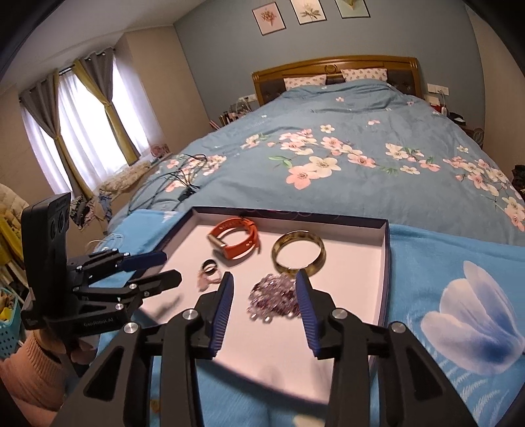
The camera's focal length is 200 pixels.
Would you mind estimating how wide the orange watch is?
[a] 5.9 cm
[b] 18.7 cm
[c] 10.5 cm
[a]
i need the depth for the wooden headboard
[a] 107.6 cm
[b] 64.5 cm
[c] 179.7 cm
[c]
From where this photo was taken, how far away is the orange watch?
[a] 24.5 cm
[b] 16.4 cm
[a]
